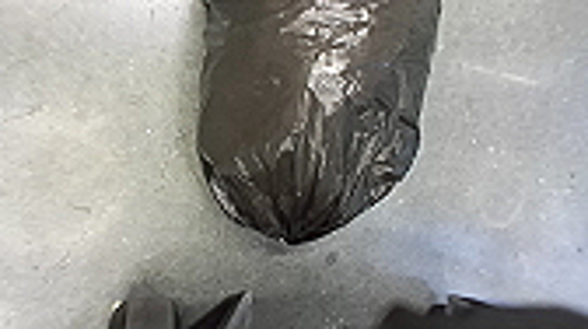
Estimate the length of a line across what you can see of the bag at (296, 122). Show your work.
True span ≈ 23.7 cm
Endpoints: (201, 122), (418, 122)
Apparent span = 418 - 201 = 217 px
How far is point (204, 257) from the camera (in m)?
0.460
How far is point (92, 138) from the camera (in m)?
0.397
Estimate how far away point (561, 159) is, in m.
0.856
